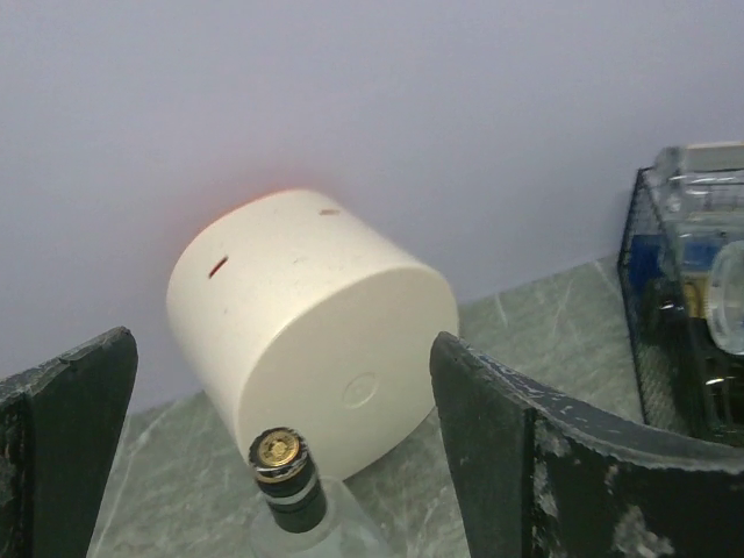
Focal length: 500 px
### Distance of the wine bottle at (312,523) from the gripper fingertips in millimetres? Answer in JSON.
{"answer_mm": 145}

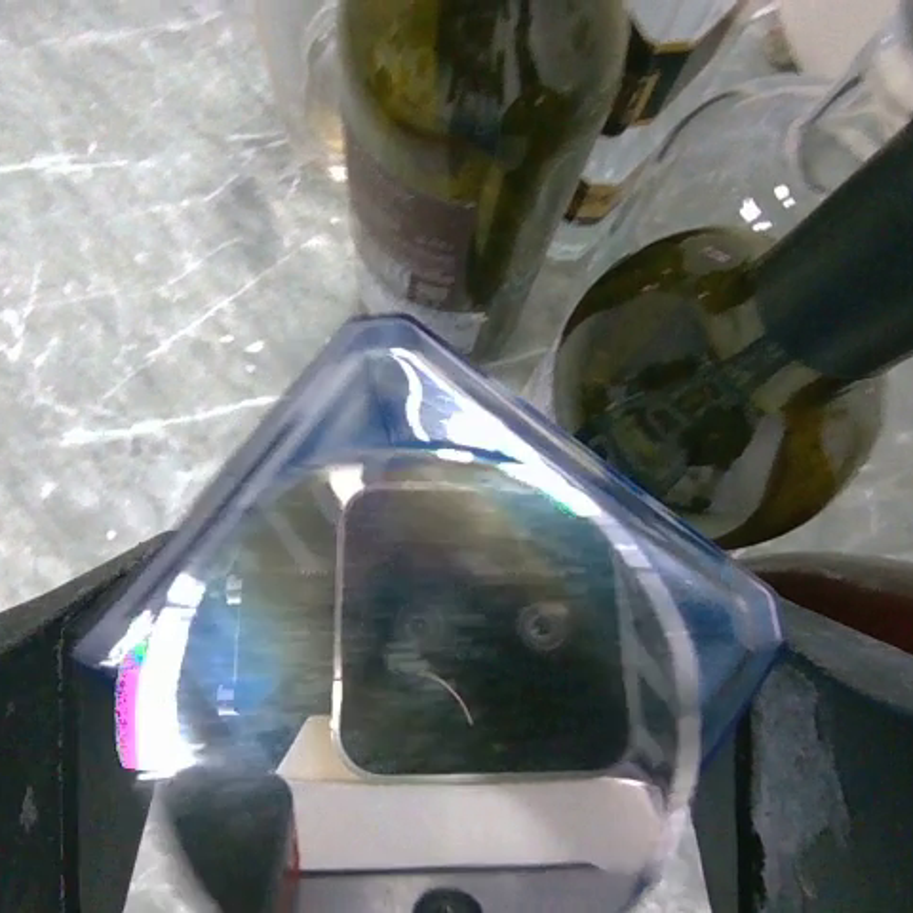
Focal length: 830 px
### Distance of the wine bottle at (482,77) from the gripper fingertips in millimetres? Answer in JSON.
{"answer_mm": 117}

